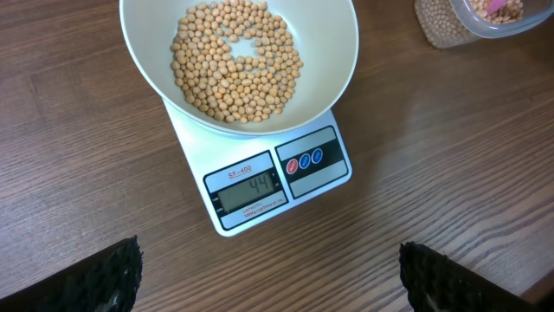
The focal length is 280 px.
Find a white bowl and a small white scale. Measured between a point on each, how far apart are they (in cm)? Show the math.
White bowl: pixel (322, 21), depth ≈ 24.5 cm
Small white scale: pixel (260, 173), depth ≈ 26.9 cm
Gap in the image plane ≈ 14.6 cm
Depth gap = 26.9 − 24.5 = 2.4 cm
Straight-line distance = √(gap in the image plane² + depth gap²) = √(14.6² + 2.4²) = 14.8 cm
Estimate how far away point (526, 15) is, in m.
0.35
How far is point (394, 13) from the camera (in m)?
0.36
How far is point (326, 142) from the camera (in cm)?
28.9
